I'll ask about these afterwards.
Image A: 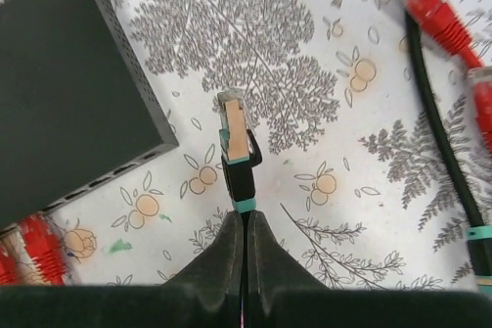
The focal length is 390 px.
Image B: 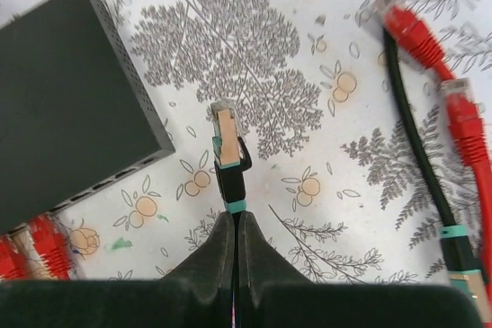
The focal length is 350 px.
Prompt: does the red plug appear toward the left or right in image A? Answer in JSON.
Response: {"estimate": "left"}

